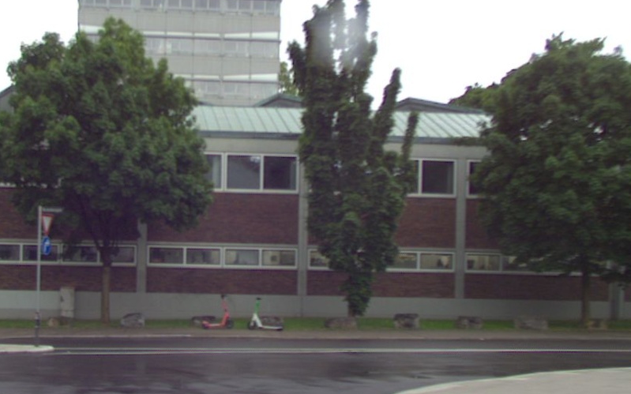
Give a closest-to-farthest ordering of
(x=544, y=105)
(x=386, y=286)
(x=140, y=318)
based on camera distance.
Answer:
(x=544, y=105)
(x=140, y=318)
(x=386, y=286)

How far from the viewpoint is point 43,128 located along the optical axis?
82.4ft

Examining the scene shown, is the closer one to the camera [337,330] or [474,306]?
[337,330]

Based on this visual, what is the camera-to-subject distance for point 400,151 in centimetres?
3670

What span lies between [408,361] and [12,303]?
735 inches

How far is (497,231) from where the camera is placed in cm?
3379

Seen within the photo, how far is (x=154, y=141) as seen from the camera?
26785 millimetres

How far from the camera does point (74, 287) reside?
32.6 metres

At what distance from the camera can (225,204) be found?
3459 cm

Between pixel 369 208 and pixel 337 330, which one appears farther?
pixel 369 208

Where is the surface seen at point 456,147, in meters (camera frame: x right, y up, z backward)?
(5.53, 1.88, -33.95)

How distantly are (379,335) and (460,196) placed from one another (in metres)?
9.95

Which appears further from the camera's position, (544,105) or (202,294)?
(202,294)

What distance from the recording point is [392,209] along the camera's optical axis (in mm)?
29794

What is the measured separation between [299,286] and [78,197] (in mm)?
12472

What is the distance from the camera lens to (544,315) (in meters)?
37.6

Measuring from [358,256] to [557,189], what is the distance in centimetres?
737

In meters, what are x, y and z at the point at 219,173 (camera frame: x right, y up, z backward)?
(-4.23, 1.04, -34.80)

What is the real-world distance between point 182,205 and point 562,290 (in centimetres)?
1928

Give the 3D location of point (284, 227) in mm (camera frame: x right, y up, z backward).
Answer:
(-1416, -1312, -35099)

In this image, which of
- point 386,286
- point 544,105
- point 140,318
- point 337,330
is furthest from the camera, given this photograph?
point 386,286

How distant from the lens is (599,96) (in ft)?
102

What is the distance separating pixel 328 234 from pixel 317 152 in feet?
9.91
